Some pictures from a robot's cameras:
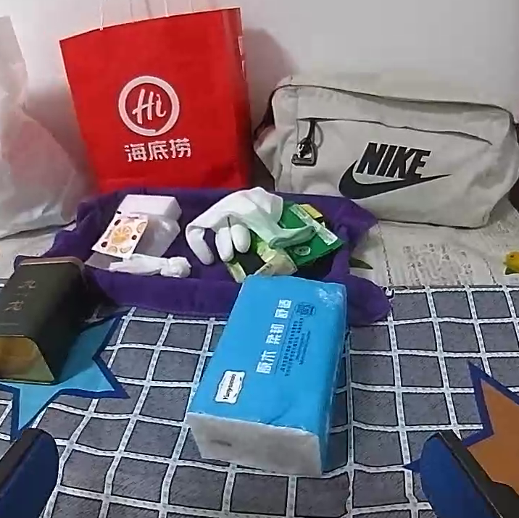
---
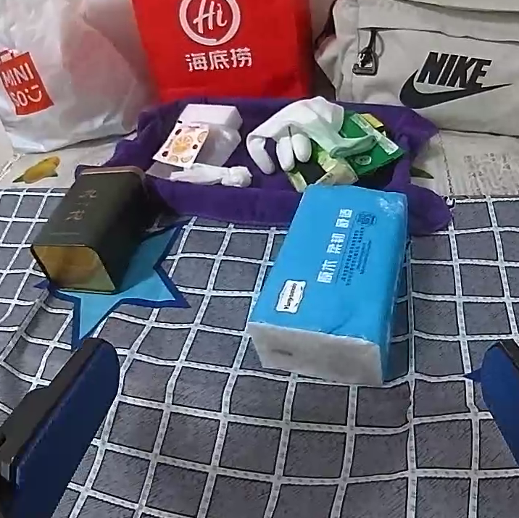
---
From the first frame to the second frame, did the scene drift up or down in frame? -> Up
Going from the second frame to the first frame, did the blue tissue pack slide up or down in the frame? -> Down
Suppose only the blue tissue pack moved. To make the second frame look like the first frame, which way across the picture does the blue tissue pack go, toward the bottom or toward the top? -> Toward the bottom
